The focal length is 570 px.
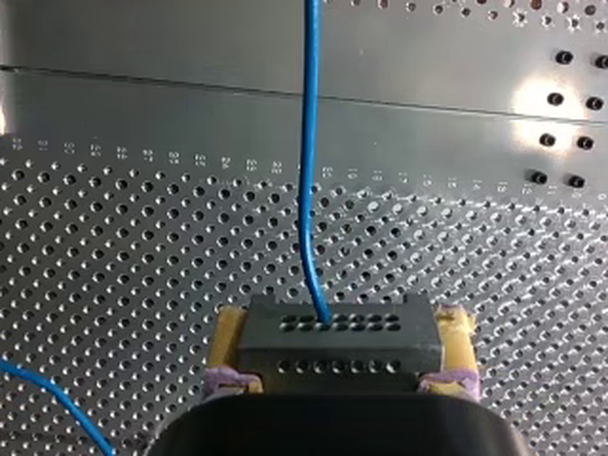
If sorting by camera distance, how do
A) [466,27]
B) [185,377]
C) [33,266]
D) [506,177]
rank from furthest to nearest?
[185,377], [33,266], [506,177], [466,27]

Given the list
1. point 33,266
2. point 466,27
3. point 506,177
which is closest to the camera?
point 466,27

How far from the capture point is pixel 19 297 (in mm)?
484

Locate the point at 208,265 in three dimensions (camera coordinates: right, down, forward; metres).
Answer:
(-0.078, 0.030, 0.471)

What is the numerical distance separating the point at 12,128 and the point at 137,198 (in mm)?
102

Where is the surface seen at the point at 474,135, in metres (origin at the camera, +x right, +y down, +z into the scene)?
(0.131, -0.071, 0.436)

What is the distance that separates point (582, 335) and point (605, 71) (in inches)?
8.58

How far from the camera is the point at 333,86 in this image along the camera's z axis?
0.429 m

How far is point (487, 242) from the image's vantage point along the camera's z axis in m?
0.459

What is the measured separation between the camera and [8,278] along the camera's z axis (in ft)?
1.570

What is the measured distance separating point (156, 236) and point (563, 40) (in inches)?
13.51

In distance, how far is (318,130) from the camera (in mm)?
438

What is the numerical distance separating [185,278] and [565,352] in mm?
331

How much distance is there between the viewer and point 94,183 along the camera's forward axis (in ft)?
1.494

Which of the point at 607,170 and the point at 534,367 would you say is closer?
the point at 607,170

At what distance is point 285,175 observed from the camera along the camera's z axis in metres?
0.448

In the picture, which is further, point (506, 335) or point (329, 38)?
point (506, 335)

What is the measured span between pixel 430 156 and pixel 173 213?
0.208m

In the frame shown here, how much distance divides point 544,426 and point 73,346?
0.420 m

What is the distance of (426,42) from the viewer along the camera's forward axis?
41.9 cm

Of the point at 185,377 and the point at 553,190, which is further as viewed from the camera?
the point at 185,377

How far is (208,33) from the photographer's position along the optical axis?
1.384 feet

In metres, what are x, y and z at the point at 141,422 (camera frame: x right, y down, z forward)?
(-0.144, 0.173, 0.515)
